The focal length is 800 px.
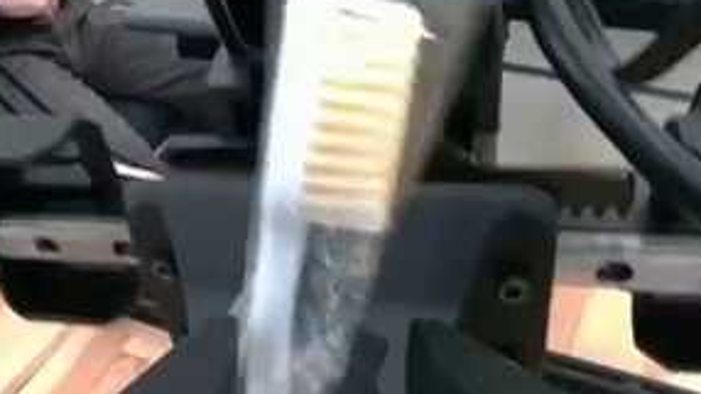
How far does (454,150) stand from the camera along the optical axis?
0.507 ft

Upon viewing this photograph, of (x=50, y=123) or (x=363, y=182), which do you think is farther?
(x=50, y=123)

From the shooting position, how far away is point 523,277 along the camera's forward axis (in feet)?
0.45

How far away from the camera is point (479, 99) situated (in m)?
0.16

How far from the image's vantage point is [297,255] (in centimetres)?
10.0

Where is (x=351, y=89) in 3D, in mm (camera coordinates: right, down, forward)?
(0, -13, 95)

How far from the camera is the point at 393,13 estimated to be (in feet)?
0.31

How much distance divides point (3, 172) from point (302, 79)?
0.322ft

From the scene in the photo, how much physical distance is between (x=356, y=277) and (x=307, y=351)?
0.038ft

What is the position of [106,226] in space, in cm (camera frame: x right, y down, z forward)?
(-5.5, 0.7, 17.4)

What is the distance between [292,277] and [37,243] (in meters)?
0.10

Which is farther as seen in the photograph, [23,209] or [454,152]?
[23,209]

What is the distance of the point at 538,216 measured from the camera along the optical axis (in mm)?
133

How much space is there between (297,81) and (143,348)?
0.52 metres

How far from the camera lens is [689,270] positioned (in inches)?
5.99

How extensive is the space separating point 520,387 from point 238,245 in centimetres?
7.1

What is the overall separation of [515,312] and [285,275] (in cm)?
5.5

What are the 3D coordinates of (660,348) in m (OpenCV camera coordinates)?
(0.062, 0.031, 0.170)

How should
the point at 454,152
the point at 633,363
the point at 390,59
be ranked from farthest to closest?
the point at 633,363, the point at 454,152, the point at 390,59

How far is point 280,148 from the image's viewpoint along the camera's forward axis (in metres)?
0.10

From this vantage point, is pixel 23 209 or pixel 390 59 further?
pixel 23 209

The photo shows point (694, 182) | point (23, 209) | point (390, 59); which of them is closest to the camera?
point (390, 59)

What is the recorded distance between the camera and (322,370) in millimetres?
104
